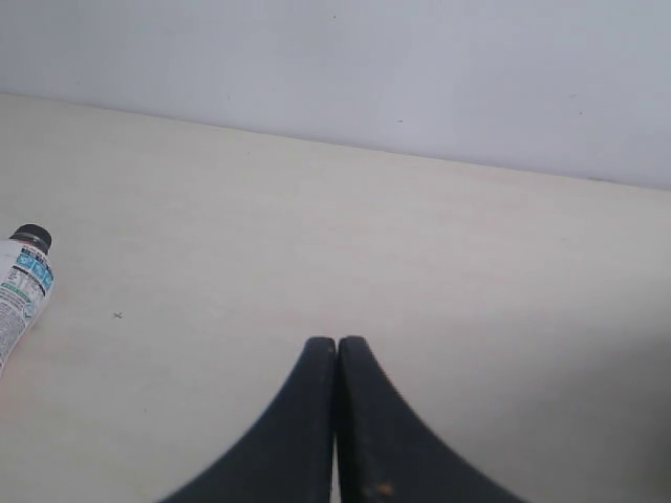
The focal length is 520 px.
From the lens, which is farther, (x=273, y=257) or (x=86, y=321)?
(x=273, y=257)

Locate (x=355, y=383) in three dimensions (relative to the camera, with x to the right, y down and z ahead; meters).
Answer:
(0.004, 0.027, 0.093)

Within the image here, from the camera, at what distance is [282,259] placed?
0.507 m

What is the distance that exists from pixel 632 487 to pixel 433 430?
0.126 metres

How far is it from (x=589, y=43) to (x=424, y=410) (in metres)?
0.441

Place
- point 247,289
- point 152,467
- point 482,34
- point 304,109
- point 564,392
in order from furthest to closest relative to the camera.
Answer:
point 304,109 > point 482,34 > point 247,289 > point 564,392 > point 152,467

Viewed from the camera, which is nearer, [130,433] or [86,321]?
[130,433]

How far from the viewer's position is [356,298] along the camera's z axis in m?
0.464

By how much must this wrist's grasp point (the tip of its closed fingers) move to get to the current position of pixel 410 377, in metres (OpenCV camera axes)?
(0.056, 0.078, 0.273)

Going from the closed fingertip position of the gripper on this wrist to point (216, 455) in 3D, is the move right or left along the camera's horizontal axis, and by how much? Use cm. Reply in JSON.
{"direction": "left", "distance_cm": 7.8}

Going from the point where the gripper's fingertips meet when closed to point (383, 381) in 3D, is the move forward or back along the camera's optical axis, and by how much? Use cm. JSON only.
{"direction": "back", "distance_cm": 2.5}

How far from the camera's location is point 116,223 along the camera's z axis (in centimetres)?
54.9

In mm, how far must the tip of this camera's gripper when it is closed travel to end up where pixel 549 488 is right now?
277

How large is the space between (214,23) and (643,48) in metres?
0.503

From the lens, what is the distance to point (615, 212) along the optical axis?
1.942 feet

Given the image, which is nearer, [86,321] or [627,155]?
[86,321]

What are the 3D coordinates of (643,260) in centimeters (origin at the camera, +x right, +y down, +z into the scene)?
(30.9, 2.9, 52.2)

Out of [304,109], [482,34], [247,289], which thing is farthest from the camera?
[304,109]

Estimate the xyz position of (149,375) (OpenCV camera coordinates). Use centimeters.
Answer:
(-13.8, 10.8, 38.9)

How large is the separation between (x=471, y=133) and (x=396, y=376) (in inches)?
15.03

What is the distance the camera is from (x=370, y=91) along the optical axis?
668mm

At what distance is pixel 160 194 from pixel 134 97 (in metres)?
0.256

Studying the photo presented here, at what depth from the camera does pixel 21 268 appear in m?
0.399

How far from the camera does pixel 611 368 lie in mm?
408

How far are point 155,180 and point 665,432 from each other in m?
0.554

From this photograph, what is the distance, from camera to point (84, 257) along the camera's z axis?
50.2cm

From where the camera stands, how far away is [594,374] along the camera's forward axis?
0.402 metres
